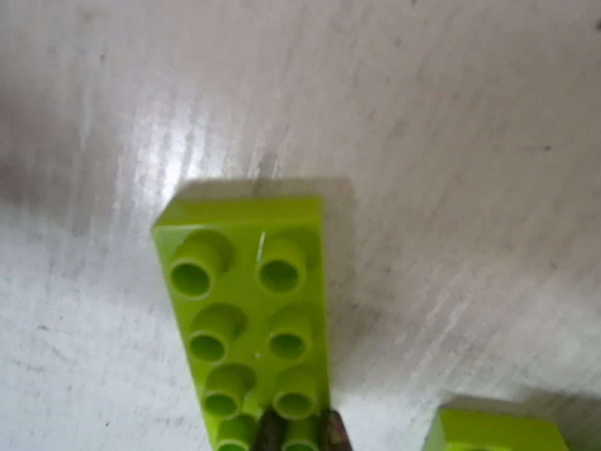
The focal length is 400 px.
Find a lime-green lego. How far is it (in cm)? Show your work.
Pixel: (239, 250)
Edges: (181, 334), (325, 328)
Span in pixels = √((325 − 181)² + (334 − 328)²) = 144 px
Physical span ≈ 3.1 cm
Depth = focal length × physical span ÷ span in pixels = 400 × 3.1 ÷ 144 = 8.6 cm
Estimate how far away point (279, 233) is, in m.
0.076
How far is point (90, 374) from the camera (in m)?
0.104
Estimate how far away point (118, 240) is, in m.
0.086
